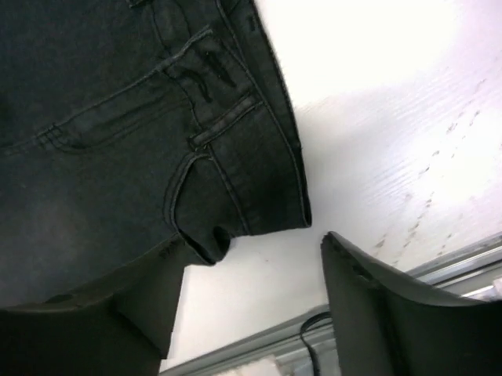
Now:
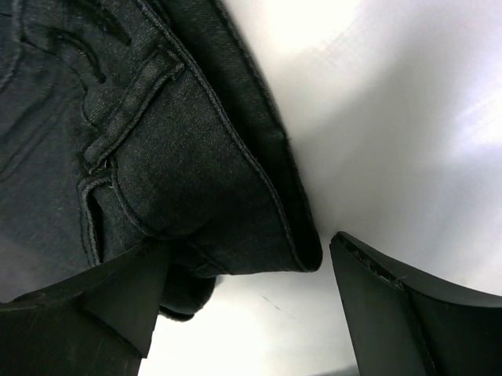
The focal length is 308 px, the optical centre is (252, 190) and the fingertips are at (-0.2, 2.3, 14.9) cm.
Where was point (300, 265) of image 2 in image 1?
[305, 222]
